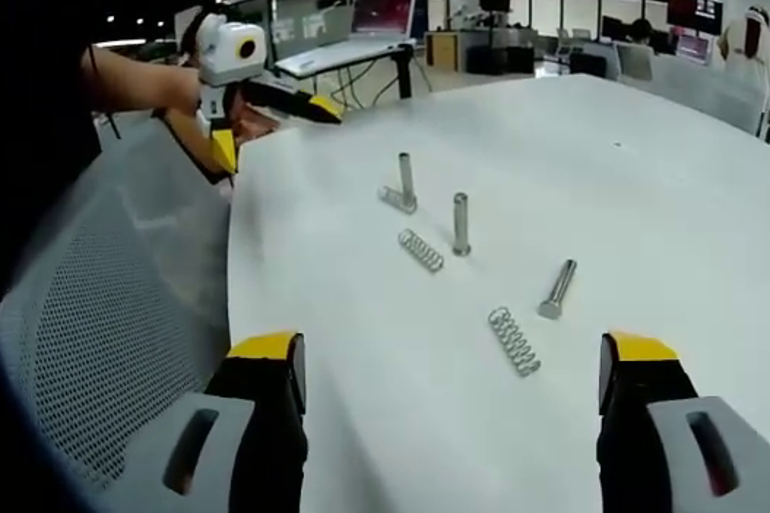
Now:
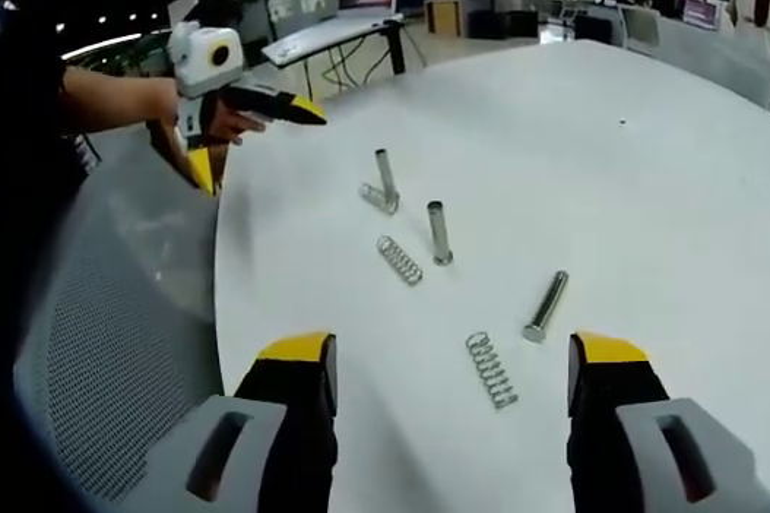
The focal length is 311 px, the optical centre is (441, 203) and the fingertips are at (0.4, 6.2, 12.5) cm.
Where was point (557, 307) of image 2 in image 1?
[569, 287]
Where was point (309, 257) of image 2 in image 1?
[328, 249]
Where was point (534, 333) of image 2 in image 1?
[551, 310]
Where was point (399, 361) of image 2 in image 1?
[424, 337]
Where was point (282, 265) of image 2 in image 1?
[301, 255]
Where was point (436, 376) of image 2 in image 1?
[460, 348]
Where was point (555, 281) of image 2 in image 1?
[565, 267]
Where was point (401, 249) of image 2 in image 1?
[422, 240]
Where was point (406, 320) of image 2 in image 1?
[429, 302]
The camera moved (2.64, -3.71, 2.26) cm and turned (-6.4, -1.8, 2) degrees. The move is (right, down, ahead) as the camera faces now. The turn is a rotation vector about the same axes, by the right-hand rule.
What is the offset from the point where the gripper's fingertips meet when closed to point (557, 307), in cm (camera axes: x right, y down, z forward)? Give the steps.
In image 1: (569, 287)
Lens distortion: small
With the camera's turn undone = (569, 287) rotated by (6.4, 1.8, -2) degrees = (580, 247)
Shift in y = 247 − 307 = -60 px
Pixels from centre = 247 − 203 = 44 px
Depth = (focal length × move down − pixels from centre × move ahead) / shift = (311 × (-3.71) − 44 × 2.26) / (-60) = (-1153.81 − 99.44) / (-60) = -1253.25 / (-60) = 20.9 cm
Right of the camera ≈ 8.5 cm
Down from the camera ≈ 7.6 cm
From the fingertips = (right, down, depth) − fingertips = (8.5, 7.6, 20.9) − (0.4, 6.2, 12.5) = (8.1, 1.4, 8.4) cm
Is that point where the fingertips would close? no
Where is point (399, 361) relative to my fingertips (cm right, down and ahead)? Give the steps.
In image 1: (424, 337)
Lens distortion: too large to triangulate
Estimated depth ≈ 19.3 cm
Right of the camera ≈ -2.9 cm
Down from the camera ≈ 10.9 cm
From the fingertips = (right, down, depth) − fingertips = (-2.9, 10.9, 19.3) − (0.4, 6.2, 12.5) = (-3.3, 4.7, 6.8) cm
Is that point where the fingertips would close? no
